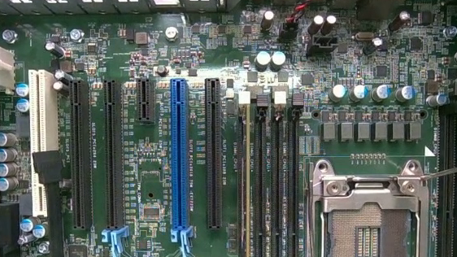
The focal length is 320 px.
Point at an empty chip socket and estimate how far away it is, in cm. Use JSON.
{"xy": [367, 238], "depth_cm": 19.7}
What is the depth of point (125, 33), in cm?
19.6
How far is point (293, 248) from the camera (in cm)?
19.9
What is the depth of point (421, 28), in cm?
19.5
